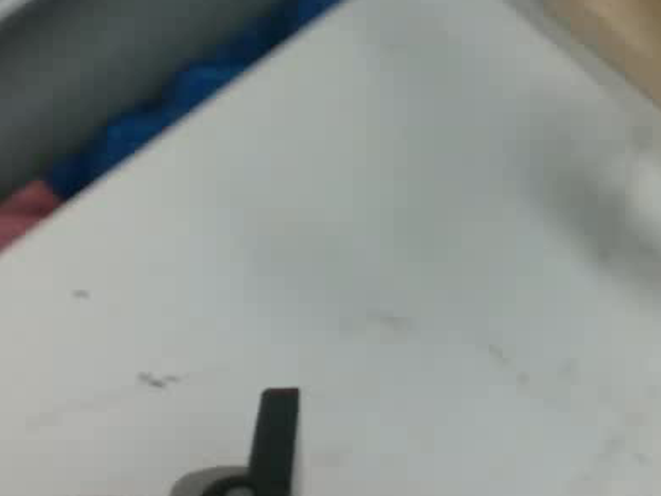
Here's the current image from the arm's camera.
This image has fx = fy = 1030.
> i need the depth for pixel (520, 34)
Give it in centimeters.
36.8 cm
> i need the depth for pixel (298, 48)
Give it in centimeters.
36.8 cm
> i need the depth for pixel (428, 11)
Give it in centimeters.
37.1 cm
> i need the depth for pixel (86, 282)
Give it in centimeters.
33.9 cm
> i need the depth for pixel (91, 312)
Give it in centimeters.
33.6 cm
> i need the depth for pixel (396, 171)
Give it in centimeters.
35.2 cm
